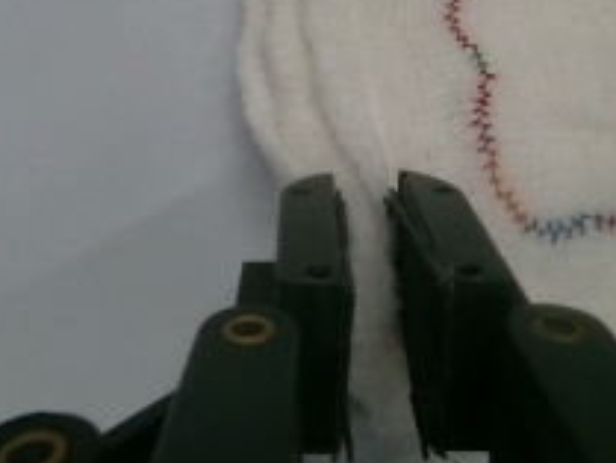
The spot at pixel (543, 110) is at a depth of 103 mm.
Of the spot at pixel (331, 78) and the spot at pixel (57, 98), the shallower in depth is the spot at pixel (331, 78).
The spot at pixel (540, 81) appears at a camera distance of 106 mm.
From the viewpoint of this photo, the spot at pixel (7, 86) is 124 mm away.
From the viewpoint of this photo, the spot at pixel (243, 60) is 113 mm away.
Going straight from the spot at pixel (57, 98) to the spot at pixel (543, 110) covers 90 mm.
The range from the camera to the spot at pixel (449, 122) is 100 mm.
